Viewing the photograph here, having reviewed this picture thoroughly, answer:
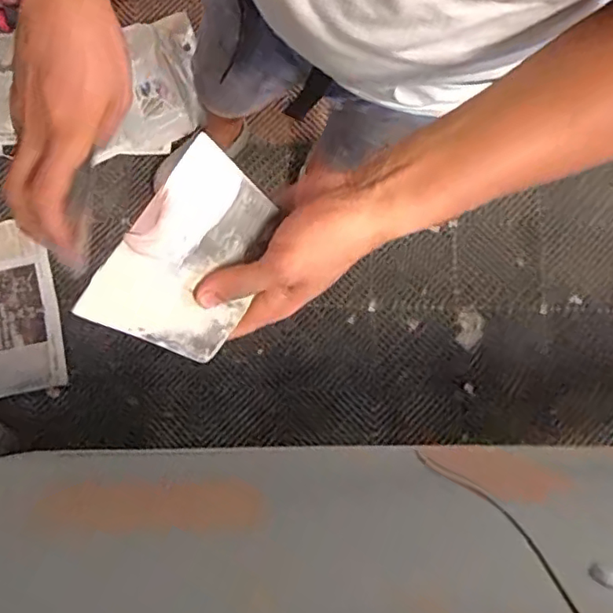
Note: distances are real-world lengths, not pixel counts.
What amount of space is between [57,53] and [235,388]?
114.0 centimetres

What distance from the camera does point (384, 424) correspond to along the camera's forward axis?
1392mm

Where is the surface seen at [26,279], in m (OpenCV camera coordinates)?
(-0.684, -0.063, 1.342)

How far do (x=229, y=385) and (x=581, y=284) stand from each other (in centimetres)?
86.5

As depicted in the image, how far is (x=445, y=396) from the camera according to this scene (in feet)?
4.645

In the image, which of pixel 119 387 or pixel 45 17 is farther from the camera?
pixel 119 387

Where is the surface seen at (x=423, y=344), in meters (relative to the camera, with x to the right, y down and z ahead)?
(0.265, 0.081, 1.442)

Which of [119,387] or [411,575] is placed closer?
[411,575]

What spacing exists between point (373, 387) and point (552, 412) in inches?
15.34

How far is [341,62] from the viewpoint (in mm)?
453

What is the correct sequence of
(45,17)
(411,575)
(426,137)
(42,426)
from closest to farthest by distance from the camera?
(45,17), (426,137), (411,575), (42,426)

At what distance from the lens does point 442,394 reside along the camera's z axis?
4.651 feet

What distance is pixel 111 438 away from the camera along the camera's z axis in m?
1.317

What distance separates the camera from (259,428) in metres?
1.392

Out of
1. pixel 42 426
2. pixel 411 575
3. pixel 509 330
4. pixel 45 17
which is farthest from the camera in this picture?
pixel 509 330

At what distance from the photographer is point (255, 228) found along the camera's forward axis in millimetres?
386

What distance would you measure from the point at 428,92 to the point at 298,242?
0.949ft

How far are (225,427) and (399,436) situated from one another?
38.9cm

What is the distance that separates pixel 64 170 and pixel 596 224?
1412 mm

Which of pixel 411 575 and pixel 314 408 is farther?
pixel 314 408

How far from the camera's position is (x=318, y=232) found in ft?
1.184

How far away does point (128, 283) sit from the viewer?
0.379 metres

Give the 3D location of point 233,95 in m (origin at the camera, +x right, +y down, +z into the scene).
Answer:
(-0.105, -0.304, 0.795)
